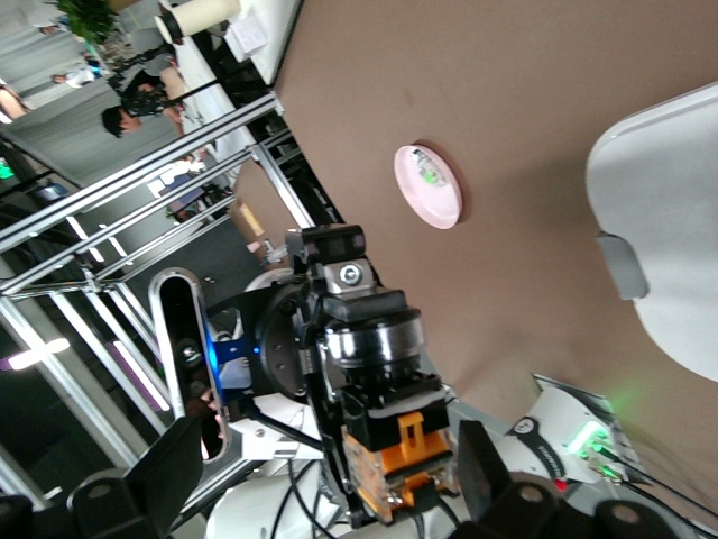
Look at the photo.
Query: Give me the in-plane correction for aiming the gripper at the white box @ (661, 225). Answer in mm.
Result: Needs 238 millimeters to the right and 75 millimeters up to point at the white box.
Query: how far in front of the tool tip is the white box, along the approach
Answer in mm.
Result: Around 169 millimeters to go.
